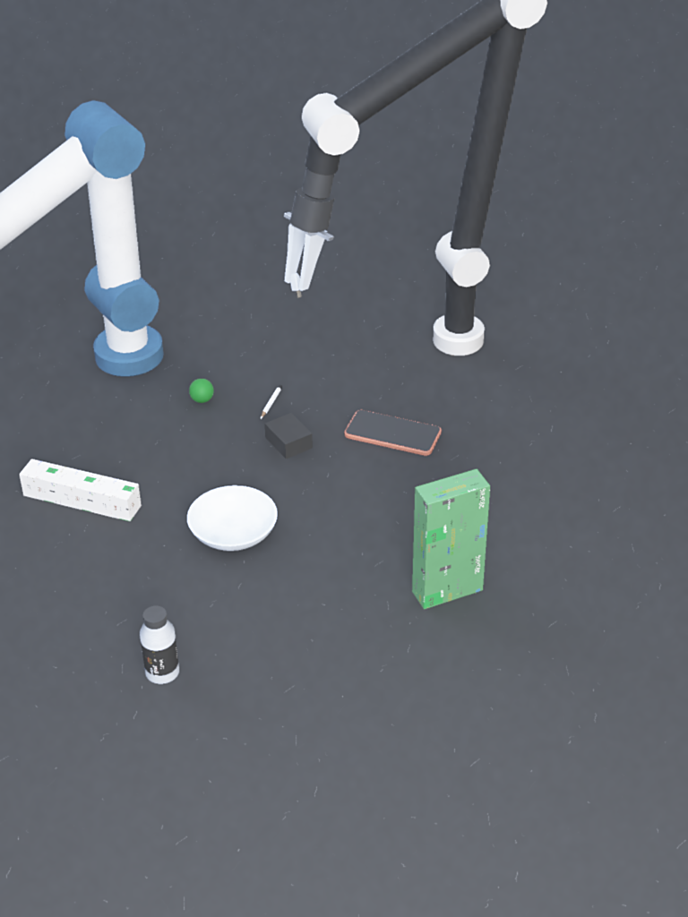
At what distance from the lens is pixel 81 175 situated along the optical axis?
2213 millimetres

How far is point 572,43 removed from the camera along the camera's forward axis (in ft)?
11.269

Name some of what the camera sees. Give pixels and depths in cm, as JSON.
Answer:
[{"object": "bowl", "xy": [232, 518], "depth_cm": 216.1}, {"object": "phone", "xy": [393, 432], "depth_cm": 230.5}]

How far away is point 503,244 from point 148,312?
2.428ft

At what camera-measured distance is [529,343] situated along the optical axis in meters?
2.502

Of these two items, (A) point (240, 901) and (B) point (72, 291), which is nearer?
(A) point (240, 901)

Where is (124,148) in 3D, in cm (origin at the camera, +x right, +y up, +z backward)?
(-33.3, 47.0, -219.2)

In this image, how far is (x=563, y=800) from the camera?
1.769 metres

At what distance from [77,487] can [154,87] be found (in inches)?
56.25

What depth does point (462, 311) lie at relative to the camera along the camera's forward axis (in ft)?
7.989

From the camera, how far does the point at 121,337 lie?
2414mm

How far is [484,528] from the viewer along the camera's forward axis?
77.42 inches

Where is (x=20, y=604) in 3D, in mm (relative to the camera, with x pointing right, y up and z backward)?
(-454, -206, -2033)

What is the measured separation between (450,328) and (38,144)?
1.123 metres

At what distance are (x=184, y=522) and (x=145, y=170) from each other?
1087 millimetres

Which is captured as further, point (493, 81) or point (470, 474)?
point (493, 81)

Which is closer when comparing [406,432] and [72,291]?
[406,432]

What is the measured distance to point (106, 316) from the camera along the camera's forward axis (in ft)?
7.806
